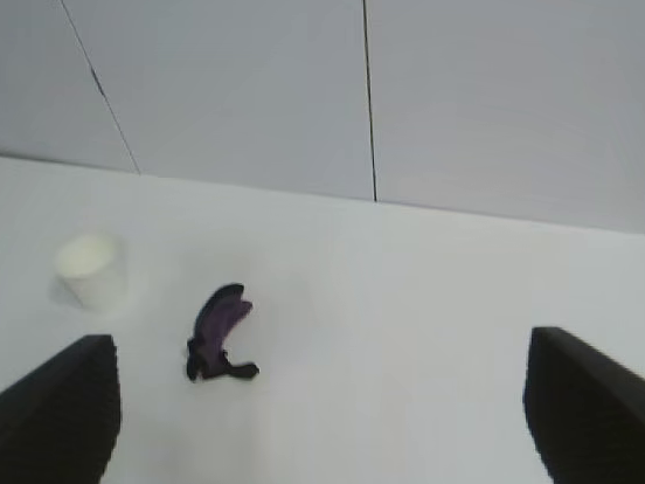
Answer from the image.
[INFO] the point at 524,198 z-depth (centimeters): 74
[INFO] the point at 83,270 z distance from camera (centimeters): 66
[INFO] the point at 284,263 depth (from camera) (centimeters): 75
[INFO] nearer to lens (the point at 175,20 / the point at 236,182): point at 175,20
